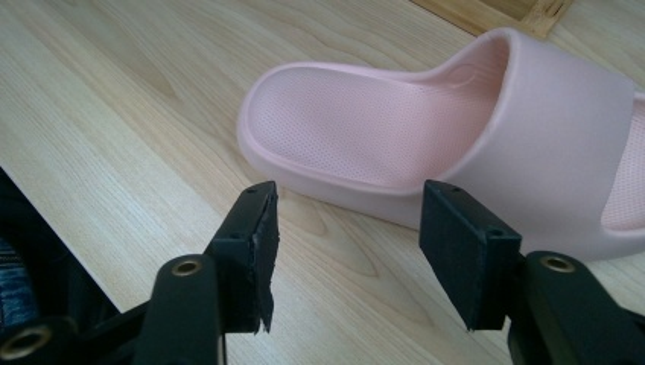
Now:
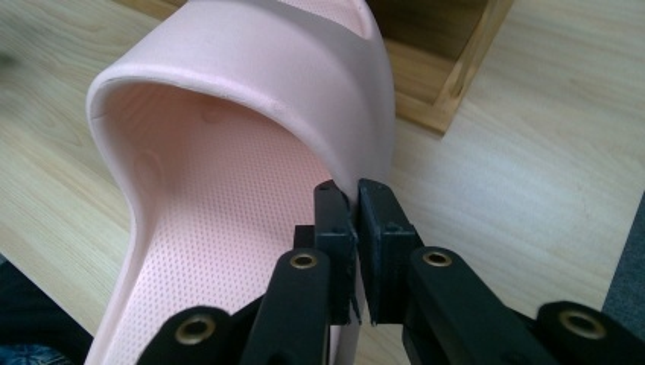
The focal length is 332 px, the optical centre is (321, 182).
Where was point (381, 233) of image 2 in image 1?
on the gripper
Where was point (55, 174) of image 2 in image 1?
[37, 32]
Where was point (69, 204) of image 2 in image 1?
[48, 69]
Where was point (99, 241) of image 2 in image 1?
[77, 116]
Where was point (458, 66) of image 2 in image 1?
out of view
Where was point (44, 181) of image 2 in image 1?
[22, 39]
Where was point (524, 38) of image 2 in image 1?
out of view
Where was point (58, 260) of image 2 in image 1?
[22, 130]
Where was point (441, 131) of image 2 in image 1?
hidden
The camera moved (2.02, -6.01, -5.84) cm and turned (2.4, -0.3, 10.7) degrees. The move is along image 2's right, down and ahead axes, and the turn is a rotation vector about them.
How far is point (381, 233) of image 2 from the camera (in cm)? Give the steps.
Same point in image 1: it moves with the camera, so can't triangulate
Depth by eye ≈ 7.6 cm
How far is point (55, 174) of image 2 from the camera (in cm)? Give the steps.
Same point in image 1: (37, 32)
Lens distortion: small
With the camera's turn undone = (37, 32) rotated by (-2.4, 0.3, -10.7) degrees = (23, 103)
Parallax in y = 103 - 174 = -71 px
Pixels from centre = 103 - 182 = -79 px
Depth = (focal length × move down - pixels from centre × move ahead) / parallax = (332 × (-6.01) - (-79) × (-5.84)) / (-71) = (-1995.32 - 461.36) / (-71) = -2456.68 / (-71) = 34.6 cm
